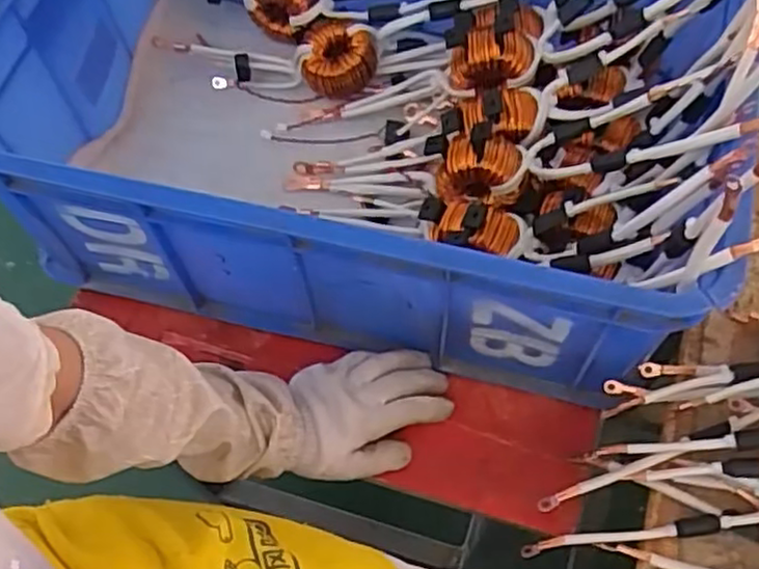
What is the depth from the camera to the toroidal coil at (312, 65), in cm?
78.4
